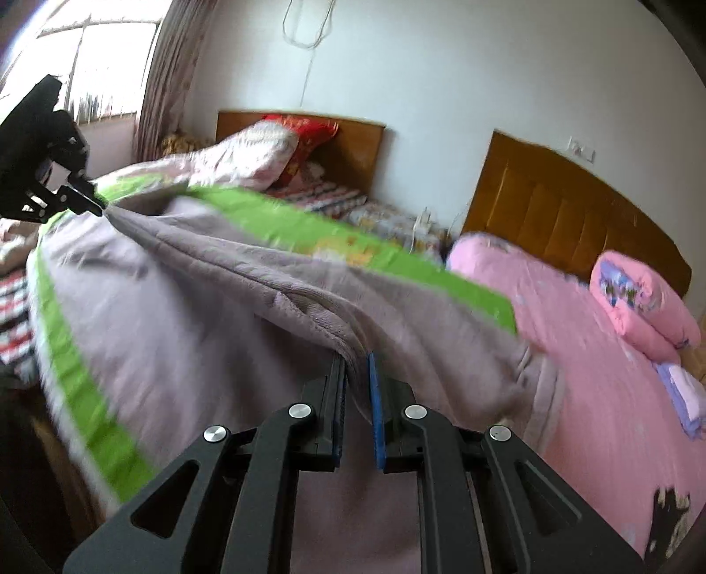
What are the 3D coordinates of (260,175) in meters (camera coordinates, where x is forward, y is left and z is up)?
(1.196, 0.462, 0.582)

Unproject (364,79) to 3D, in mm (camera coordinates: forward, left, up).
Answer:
(1331, -64, 1350)

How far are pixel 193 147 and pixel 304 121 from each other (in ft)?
3.515

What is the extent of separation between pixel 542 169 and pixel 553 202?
180mm

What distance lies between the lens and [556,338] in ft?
1.832

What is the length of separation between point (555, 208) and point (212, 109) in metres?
2.794

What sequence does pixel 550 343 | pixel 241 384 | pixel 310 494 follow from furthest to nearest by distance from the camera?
pixel 550 343 > pixel 241 384 > pixel 310 494

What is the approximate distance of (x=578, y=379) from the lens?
0.436m

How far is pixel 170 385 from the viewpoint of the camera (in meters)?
0.162

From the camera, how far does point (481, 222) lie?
131.9cm

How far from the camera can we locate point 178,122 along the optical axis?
6.028ft

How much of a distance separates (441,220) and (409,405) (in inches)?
64.73

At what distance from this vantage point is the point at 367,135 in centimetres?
147.1

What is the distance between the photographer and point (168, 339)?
7.68 inches

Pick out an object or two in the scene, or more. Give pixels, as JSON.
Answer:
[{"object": "pink bed", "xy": [596, 398]}, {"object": "pants", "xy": [199, 300]}, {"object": "rolled pink quilt", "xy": [640, 305]}, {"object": "window", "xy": [110, 66]}]

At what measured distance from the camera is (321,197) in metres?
1.401

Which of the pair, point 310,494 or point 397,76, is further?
point 397,76

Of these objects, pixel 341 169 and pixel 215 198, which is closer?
pixel 215 198
